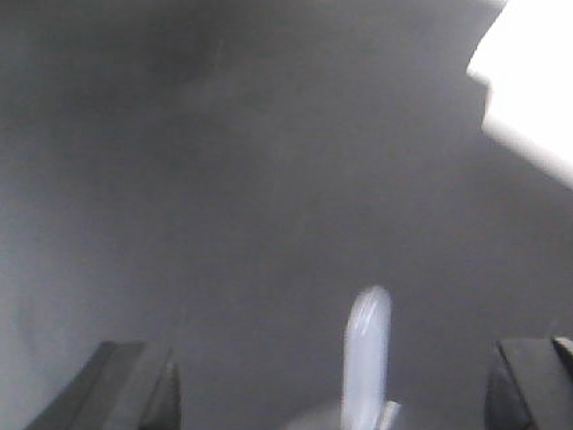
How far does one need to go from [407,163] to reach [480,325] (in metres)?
0.159

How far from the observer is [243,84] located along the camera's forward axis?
1.858 feet

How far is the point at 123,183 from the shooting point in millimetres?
456

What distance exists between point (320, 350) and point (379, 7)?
1.548ft

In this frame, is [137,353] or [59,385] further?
[59,385]

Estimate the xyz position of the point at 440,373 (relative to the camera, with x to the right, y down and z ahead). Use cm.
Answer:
(8.2, 8.5, 34.4)

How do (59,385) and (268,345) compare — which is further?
(268,345)

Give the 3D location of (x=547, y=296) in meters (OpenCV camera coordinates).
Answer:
(0.158, 0.050, 0.389)

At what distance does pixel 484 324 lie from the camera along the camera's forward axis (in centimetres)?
37.0

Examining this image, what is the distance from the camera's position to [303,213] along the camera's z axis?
1.440 feet

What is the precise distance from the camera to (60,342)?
0.353 meters

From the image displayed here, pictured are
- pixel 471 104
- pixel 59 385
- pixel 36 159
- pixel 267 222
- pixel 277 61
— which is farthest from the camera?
pixel 277 61

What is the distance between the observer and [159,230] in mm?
421

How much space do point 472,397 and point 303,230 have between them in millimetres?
151

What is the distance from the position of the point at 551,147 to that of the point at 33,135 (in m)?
0.381

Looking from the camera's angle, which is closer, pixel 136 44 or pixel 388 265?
pixel 388 265

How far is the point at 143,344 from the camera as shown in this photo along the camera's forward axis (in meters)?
0.112

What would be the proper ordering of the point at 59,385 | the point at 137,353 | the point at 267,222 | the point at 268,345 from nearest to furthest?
the point at 137,353 → the point at 59,385 → the point at 268,345 → the point at 267,222

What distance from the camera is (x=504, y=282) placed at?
0.396 metres

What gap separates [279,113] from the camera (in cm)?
53.4

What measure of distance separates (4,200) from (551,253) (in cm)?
35.4

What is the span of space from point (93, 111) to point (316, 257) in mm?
230

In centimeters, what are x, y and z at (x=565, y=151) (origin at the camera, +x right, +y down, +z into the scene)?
(20.4, -4.7, 46.8)
